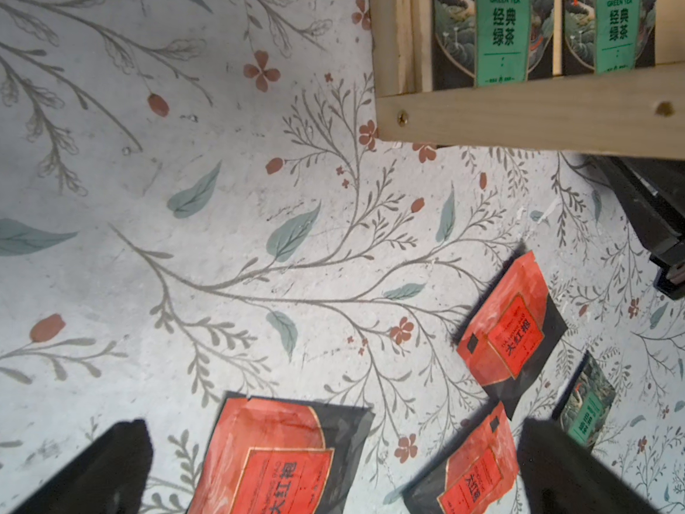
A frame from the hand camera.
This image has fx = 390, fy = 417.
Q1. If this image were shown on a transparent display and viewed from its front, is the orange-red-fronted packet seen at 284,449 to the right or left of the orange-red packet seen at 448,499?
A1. Left.

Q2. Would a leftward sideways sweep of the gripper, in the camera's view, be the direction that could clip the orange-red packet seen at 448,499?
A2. No.

